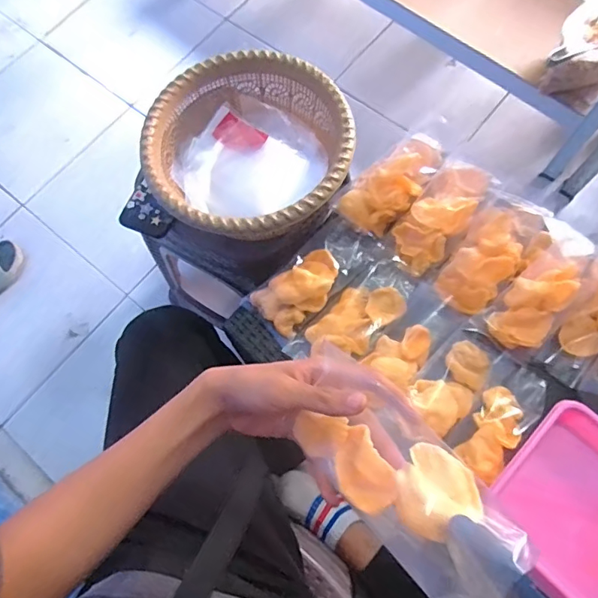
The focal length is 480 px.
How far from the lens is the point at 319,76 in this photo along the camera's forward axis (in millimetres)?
635

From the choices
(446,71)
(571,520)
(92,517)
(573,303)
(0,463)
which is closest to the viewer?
(92,517)

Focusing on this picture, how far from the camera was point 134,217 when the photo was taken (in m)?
0.710

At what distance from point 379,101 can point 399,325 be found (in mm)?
910

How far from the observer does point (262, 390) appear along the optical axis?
37.3 centimetres

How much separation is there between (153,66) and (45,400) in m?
0.963

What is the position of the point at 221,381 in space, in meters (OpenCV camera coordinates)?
(-0.062, 0.066, 0.390)

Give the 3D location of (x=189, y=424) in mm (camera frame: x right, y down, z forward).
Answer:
(-89, 101, 392)

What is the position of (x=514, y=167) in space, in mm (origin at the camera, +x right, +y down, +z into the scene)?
(578, -354, 1299)

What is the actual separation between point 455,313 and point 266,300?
10.07 inches

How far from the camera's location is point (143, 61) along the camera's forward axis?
139.4cm

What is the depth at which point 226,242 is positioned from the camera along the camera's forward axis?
2.485 ft

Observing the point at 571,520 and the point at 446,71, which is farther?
the point at 446,71

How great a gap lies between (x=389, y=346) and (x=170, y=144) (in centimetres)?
40.2

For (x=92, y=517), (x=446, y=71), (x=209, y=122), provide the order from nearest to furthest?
(x=92, y=517), (x=209, y=122), (x=446, y=71)

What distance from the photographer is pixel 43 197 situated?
1.259 meters

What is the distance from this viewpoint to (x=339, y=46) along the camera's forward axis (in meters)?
1.427

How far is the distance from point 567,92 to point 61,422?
4.441ft

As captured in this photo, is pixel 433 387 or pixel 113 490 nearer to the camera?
pixel 113 490

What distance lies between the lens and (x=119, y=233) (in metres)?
1.218

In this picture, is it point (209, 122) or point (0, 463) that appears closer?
point (209, 122)

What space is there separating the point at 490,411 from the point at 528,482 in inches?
3.61

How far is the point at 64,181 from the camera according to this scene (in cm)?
128.0
